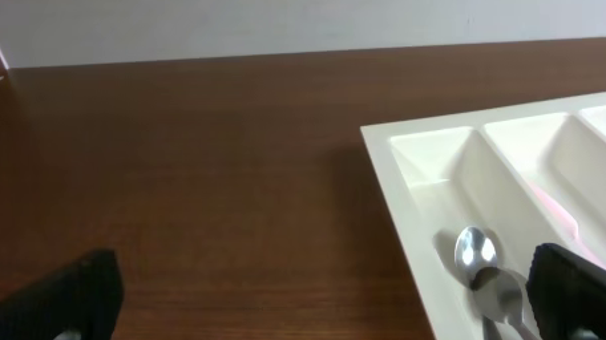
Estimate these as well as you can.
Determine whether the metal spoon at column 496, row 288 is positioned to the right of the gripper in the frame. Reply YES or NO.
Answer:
YES
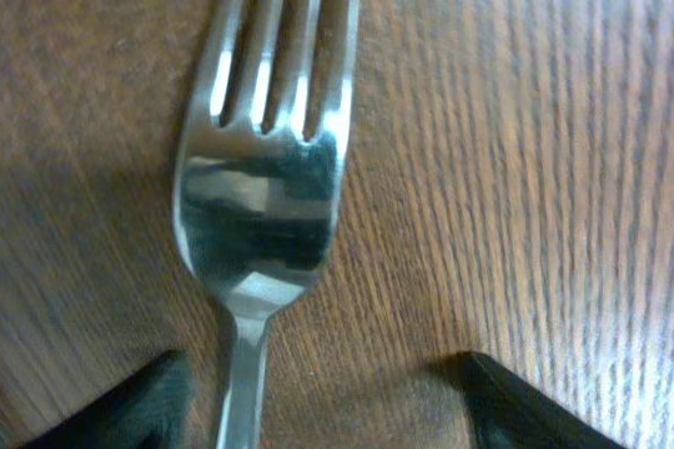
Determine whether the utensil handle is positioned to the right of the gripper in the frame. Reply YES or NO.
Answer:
NO
